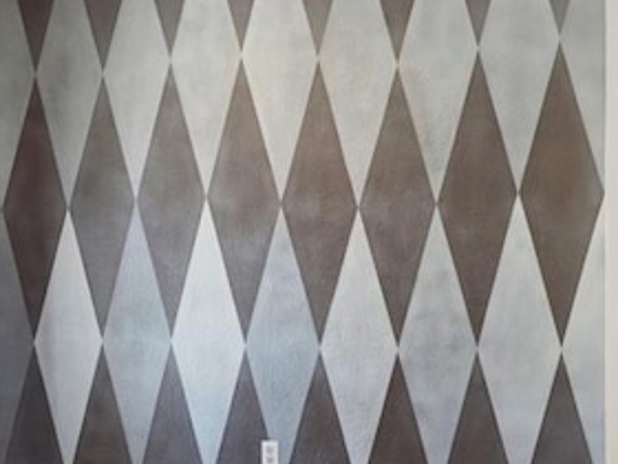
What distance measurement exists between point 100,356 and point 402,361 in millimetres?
1388

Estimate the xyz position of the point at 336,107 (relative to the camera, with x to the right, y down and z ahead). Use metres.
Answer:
(0.11, -0.55, 3.50)

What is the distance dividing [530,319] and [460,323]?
292 millimetres

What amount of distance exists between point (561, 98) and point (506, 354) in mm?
1120

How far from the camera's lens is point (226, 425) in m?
3.45

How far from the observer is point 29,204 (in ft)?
11.5

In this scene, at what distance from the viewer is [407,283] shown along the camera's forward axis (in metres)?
3.47

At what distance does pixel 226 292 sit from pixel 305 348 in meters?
0.44

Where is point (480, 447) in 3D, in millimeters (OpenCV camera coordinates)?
(730, 947, 3444)

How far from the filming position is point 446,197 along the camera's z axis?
3.47 meters

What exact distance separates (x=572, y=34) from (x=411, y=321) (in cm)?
140

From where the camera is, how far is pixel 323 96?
350cm

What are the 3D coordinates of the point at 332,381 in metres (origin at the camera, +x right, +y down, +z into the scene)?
(0.09, 0.67, 3.45)

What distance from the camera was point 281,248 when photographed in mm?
3482

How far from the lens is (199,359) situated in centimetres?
346

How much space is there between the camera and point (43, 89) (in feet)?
11.6

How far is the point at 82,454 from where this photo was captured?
3.45m

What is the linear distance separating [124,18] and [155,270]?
119cm
